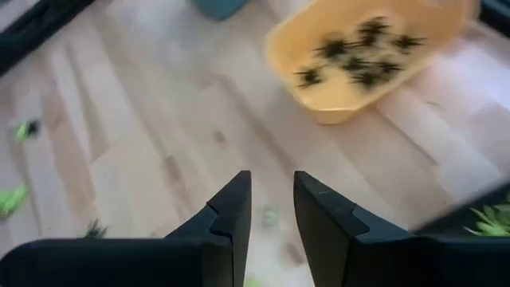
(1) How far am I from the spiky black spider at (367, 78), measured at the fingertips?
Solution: 19.7 cm
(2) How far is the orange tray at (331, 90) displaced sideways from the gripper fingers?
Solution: Right: 6.9 cm
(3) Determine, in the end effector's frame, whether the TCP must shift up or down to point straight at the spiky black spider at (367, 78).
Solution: Up
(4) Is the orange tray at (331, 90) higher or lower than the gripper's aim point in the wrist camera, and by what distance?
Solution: Up: 1.1 cm
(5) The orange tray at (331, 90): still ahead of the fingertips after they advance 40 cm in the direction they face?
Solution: No
